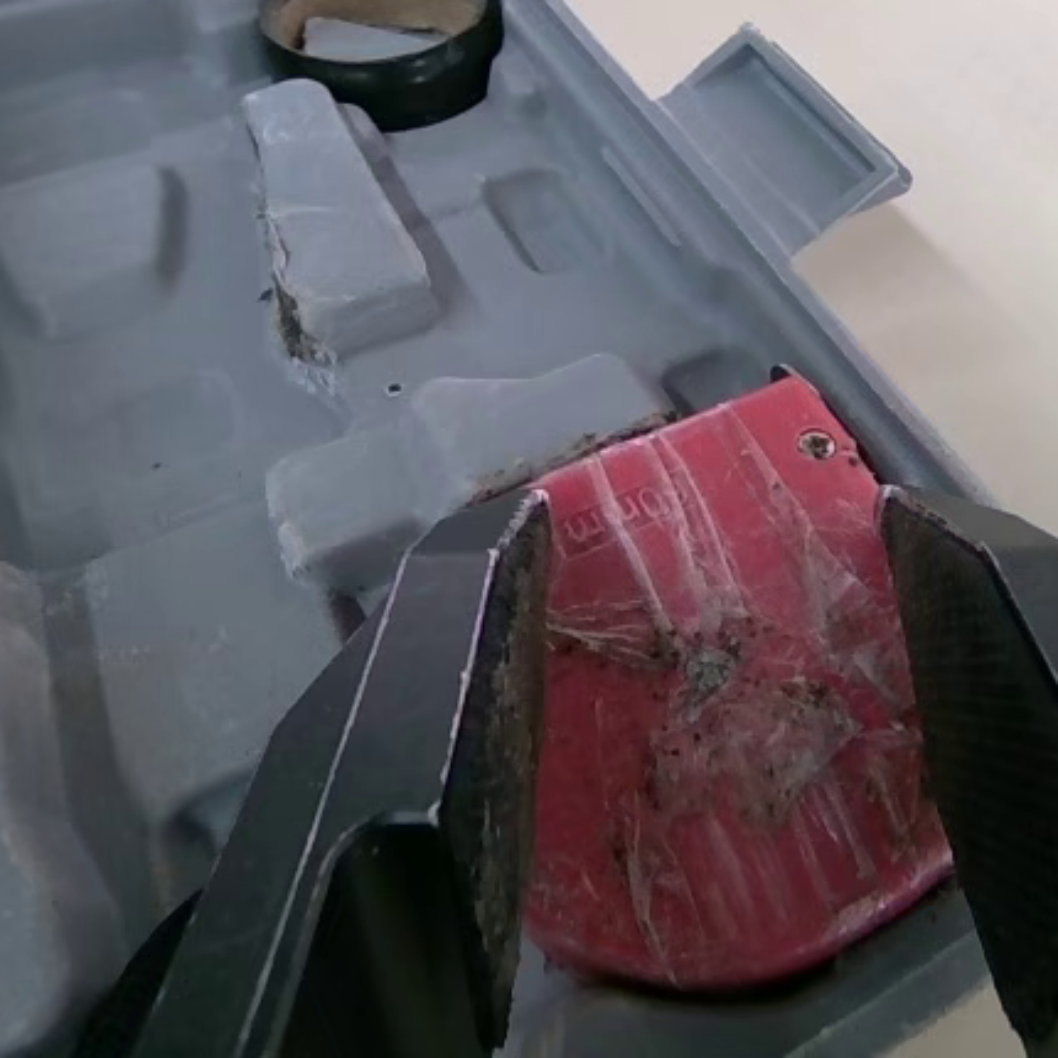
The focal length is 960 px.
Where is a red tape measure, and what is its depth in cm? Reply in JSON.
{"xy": [697, 687], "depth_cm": 9.2}
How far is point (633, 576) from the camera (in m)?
0.099
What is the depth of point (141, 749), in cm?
9.6
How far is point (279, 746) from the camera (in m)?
0.062
